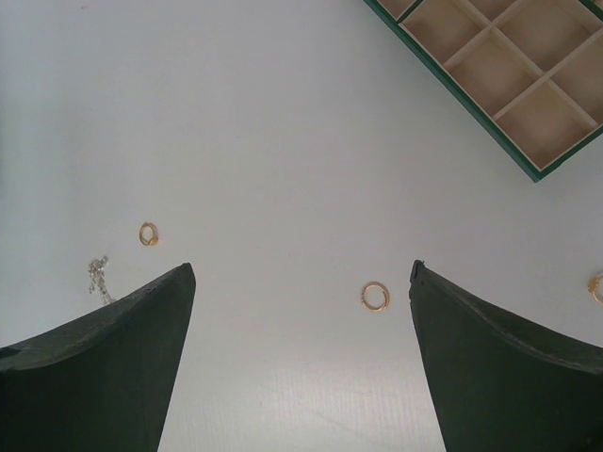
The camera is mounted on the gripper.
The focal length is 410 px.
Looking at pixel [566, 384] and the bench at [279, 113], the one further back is the bench at [279, 113].
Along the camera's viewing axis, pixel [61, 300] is 47 cm out.
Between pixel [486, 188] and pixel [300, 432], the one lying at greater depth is pixel [300, 432].
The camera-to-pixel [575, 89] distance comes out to 25 cm.
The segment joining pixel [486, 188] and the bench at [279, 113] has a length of 18 cm.
